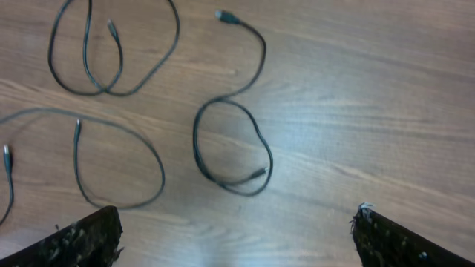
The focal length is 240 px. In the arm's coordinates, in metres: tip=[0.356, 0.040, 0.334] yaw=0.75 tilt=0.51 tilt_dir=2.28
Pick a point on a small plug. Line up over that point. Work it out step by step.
Small plug: at (225, 15)
Going straight down, the gripper lands at: (232, 161)
Gap right in the image: about -0.017 m
Gap up in the image: about 0.268 m
Image right, in the arm's axes = (cos(yaw), sin(yaw)) = (cos(0.75), sin(0.75)) = (0.732, 0.682)
Image up, in the arm's axes = (-sin(yaw), cos(yaw)) = (-0.682, 0.732)
Move = gap right * image right + gap up * image up = -0.017 * (0.732, 0.682) + 0.268 * (-0.682, 0.732) = (-0.195, 0.185) m
Goal = tip + move = (0.356, 0.040) + (-0.195, 0.185) = (0.161, 0.225) m
Length of the move = sqrt((-0.195)^2 + 0.185^2) = 0.269 m
Lined up already (within 0.02 m)? 0.269 >= 0.02, so no
